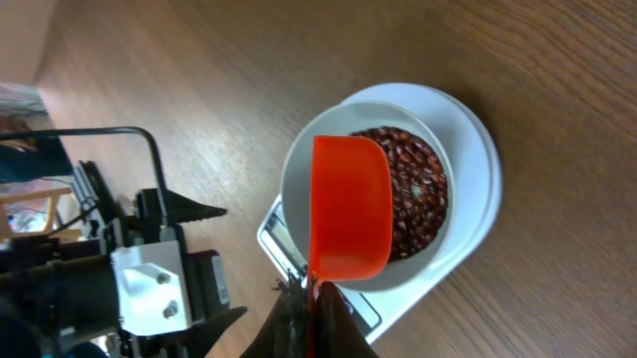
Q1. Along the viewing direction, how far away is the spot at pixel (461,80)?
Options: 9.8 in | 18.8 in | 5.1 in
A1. 9.8 in

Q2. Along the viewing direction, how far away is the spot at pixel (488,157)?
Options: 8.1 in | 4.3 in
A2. 8.1 in

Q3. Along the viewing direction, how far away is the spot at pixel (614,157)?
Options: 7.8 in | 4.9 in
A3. 7.8 in

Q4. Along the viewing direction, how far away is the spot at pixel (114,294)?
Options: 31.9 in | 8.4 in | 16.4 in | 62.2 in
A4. 8.4 in

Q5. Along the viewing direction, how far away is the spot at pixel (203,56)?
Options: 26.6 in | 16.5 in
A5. 16.5 in

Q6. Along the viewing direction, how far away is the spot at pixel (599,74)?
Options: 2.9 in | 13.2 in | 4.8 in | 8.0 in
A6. 8.0 in

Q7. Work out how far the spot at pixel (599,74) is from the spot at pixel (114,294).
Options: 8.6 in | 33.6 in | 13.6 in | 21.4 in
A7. 13.6 in

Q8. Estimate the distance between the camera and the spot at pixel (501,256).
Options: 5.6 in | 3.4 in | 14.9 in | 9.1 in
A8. 9.1 in

